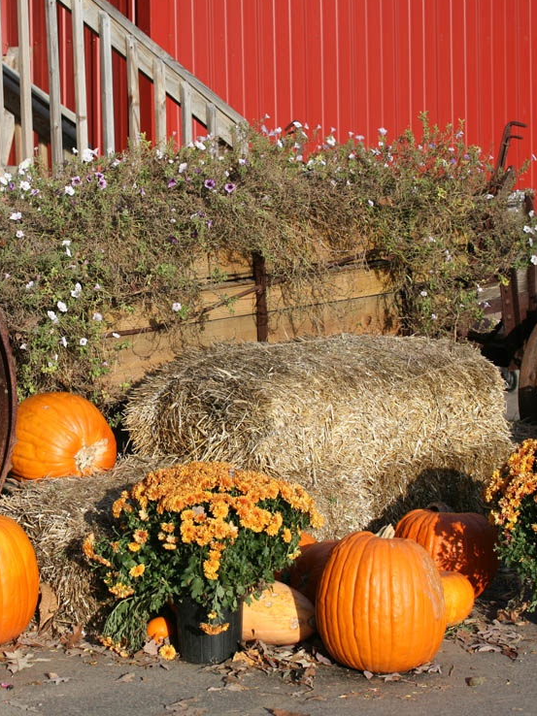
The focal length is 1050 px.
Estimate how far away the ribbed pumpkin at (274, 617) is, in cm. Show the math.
Edges: (241, 614), (314, 614)
Real span ≈ 29.6 cm
Span in pixels = 314 - 241 = 73 px
Depth = focal length * real span / span in pixels = 1050 * 29.6 / 73 = 425.8 cm
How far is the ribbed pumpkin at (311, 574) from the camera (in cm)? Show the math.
Edges: (337, 539), (311, 602)
Real span ≈ 29.8 cm
Span in pixels = sqrt((337 - 311)^2 + (602 - 539)^2) = 68 px
Depth = focal length * real span / span in pixels = 1050 * 29.8 / 68 = 460.1 cm
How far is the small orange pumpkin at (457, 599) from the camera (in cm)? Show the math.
Edges: (451, 571), (457, 624)
Real span ≈ 22.6 cm
Span in pixels = sqrt((457 - 451)^2 + (624 - 571)^2) = 53 px
Depth = focal length * real span / span in pixels = 1050 * 22.6 / 53 = 447.7 cm
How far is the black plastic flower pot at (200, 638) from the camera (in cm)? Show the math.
Edges: (175, 632), (241, 632)
Real span ≈ 25.6 cm
Span in pixels = 241 - 175 = 66 px
Depth = focal length * real span / span in pixels = 1050 * 25.6 / 66 = 407.3 cm
